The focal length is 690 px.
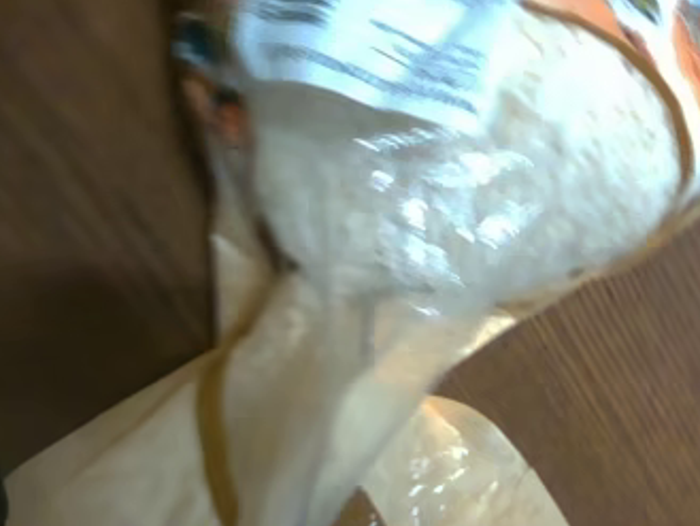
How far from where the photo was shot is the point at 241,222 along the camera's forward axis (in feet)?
0.57

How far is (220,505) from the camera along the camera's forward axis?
0.15 meters

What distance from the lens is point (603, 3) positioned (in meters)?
0.12

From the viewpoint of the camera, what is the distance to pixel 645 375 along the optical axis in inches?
7.79

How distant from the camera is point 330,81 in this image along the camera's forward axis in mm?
115

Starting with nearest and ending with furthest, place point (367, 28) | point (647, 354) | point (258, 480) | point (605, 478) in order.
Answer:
point (367, 28) < point (258, 480) < point (647, 354) < point (605, 478)

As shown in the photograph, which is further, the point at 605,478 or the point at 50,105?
the point at 605,478

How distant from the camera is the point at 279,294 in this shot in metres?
0.15

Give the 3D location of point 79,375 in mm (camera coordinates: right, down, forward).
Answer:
(-78, 32, 203)

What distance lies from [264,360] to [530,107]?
7.5 cm

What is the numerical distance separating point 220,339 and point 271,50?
0.10 meters

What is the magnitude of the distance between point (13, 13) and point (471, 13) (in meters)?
0.11

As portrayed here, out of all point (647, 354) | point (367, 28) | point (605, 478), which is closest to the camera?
point (367, 28)

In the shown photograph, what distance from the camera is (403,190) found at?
0.13 m

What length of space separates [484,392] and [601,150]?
0.10 meters

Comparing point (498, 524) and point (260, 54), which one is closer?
point (260, 54)

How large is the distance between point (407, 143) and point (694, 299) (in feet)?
0.37

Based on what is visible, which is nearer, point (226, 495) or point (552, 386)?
point (226, 495)

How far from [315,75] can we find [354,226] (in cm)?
3.2

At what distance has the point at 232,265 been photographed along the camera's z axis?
179mm

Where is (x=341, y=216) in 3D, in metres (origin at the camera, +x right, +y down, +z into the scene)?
(-0.002, -0.009, 0.134)

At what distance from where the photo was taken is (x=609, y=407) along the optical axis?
0.666ft

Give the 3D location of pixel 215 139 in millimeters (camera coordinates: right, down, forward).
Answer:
(-28, -26, 147)
